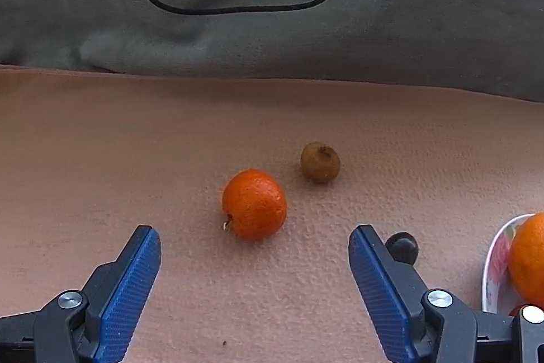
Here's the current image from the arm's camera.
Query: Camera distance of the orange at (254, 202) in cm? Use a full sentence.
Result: The z-distance from the camera to the orange at (254, 202) is 18.7 centimetres.
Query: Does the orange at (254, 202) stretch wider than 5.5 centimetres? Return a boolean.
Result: false
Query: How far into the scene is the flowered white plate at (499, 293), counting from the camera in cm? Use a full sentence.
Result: The distance from the camera to the flowered white plate at (499, 293) is 17.0 centimetres.
